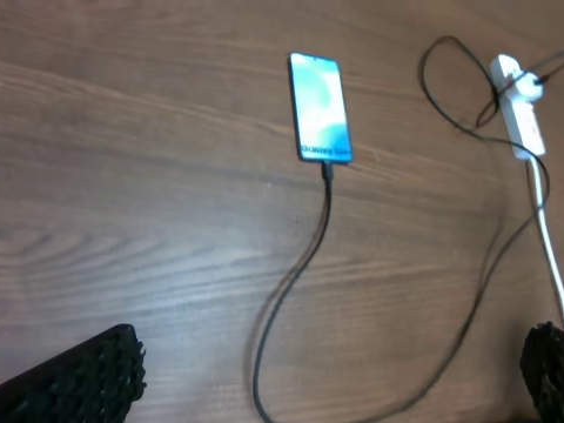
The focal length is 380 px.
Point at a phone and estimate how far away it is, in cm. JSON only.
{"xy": [322, 133], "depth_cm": 49.4}
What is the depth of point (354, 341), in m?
0.439
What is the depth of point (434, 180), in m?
0.573
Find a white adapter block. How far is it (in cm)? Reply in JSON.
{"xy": [524, 93], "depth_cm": 66.7}
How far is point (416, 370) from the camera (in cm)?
46.5
